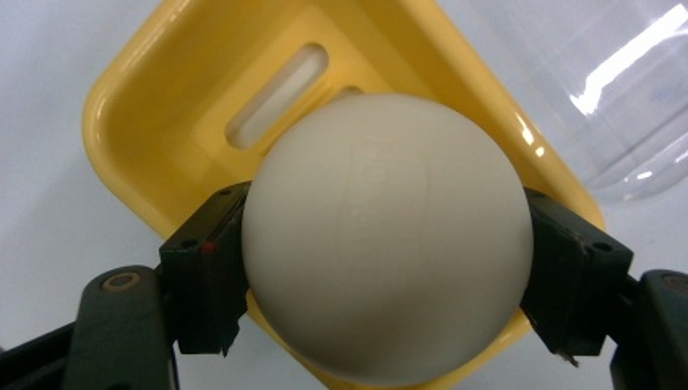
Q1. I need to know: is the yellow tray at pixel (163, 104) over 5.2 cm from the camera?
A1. Yes

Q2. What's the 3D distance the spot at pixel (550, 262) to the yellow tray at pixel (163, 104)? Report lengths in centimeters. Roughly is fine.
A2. 11

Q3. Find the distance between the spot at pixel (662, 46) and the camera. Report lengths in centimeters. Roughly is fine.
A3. 12

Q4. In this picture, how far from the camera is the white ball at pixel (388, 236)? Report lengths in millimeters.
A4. 69

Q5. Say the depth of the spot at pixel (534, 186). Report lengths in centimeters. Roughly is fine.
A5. 9

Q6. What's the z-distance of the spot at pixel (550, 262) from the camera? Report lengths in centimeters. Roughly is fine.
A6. 7

